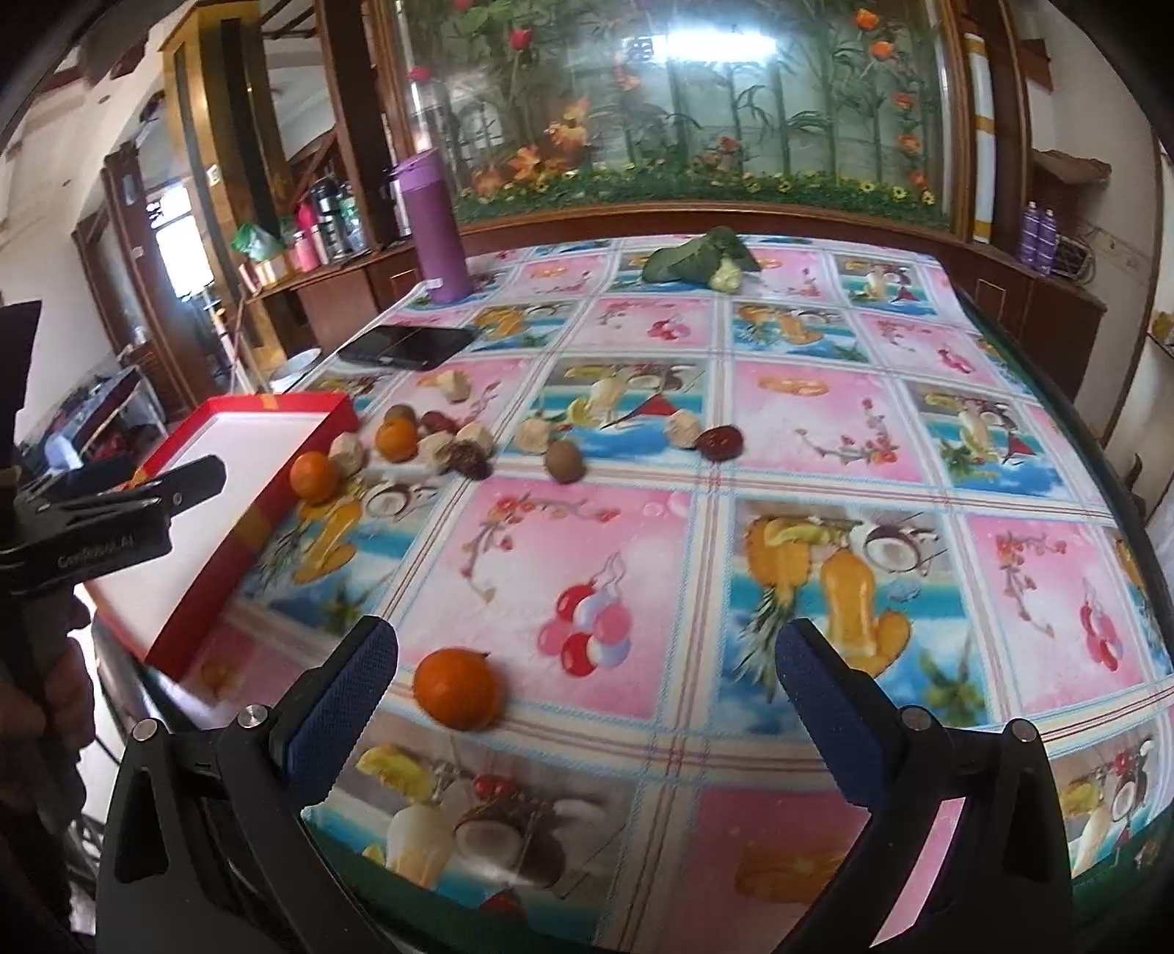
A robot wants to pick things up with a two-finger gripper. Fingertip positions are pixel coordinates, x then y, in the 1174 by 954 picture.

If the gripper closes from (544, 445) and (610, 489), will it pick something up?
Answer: No

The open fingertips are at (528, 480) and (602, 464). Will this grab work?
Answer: Yes

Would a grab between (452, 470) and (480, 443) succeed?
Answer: No

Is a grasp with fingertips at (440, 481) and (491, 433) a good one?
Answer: Yes

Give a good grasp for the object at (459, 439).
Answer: [[427, 496], [492, 422]]

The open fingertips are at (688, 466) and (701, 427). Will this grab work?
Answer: Yes

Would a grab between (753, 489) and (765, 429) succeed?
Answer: No

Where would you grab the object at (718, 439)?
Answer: [[649, 440], [759, 453]]

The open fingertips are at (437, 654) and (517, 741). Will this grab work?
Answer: Yes

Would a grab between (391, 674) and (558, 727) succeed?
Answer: Yes

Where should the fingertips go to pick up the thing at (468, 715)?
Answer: [[418, 743], [516, 658]]

